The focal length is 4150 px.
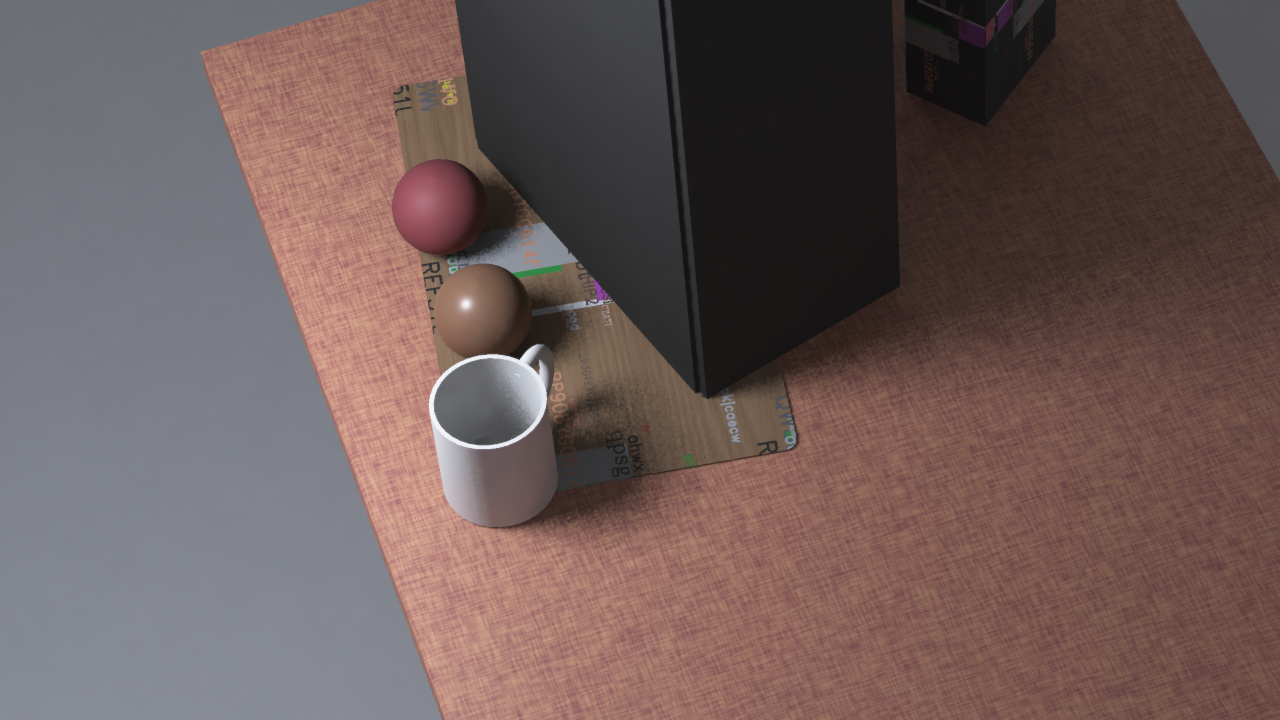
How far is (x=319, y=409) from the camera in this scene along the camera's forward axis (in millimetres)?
3677

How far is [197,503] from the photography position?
3624mm

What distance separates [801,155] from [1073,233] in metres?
0.280

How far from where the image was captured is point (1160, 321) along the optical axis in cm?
282.3

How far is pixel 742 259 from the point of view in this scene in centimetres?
271.9

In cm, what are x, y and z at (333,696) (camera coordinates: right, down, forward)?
(-25.8, 28.3, 349.2)

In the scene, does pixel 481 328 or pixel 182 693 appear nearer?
pixel 481 328

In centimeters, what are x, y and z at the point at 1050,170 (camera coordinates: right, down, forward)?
(28.8, -13.3, 291.0)

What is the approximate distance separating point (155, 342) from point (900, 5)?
3.232 ft

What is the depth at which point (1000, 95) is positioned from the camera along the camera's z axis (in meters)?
2.937

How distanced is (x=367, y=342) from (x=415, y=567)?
0.636 ft

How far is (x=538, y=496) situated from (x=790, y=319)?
213 mm

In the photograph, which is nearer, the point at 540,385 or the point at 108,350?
the point at 540,385

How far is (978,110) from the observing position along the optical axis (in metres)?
2.928

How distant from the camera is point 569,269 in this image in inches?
113.49

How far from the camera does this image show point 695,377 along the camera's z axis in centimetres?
279.6

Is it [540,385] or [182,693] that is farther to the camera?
[182,693]

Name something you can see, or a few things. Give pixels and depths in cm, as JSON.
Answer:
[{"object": "mug", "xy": [496, 437], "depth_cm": 279.4}]
